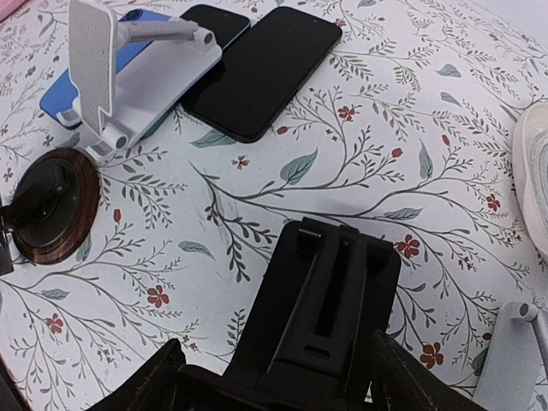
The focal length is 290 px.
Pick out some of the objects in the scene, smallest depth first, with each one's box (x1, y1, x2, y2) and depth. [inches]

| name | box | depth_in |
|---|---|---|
| round brown wooden stand | [13, 148, 100, 265] | 6.4 |
| white phone stand | [58, 0, 222, 164] | 7.3 |
| black smartphone | [180, 7, 342, 143] | 8.1 |
| black smartphone | [181, 4, 251, 51] | 8.8 |

